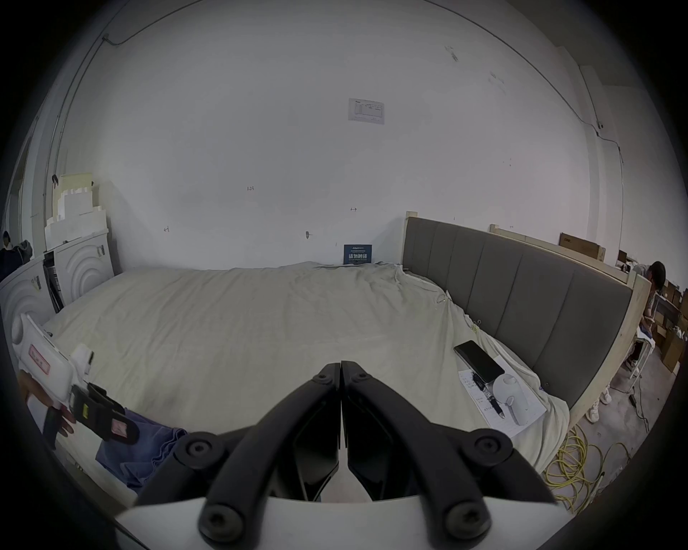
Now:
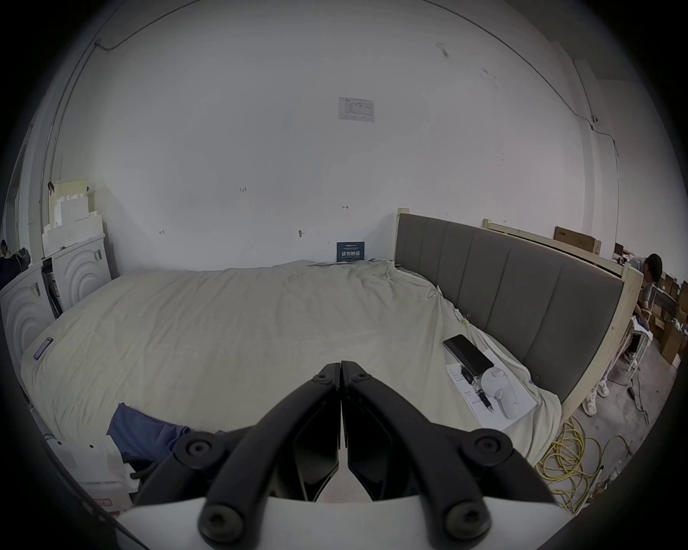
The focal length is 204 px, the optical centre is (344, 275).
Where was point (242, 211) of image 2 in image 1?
[248, 211]
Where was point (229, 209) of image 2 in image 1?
[236, 208]
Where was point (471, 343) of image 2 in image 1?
[481, 349]
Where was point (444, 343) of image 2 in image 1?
[455, 349]
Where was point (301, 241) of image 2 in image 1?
[307, 242]
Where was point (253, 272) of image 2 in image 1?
[259, 272]
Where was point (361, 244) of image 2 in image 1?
[369, 247]
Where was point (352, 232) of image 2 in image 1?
[360, 235]
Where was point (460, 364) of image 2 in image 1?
[472, 371]
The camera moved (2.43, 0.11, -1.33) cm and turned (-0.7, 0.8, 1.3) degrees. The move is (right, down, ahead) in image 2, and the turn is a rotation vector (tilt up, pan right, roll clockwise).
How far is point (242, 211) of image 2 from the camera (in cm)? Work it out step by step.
Same point in image 1: (248, 211)
Lens distortion: too large to triangulate
Depth by eye ≈ 107.5 cm
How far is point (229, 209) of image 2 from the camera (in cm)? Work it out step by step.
Same point in image 1: (236, 208)
Lens distortion: too large to triangulate
Depth by eye ≈ 105.4 cm
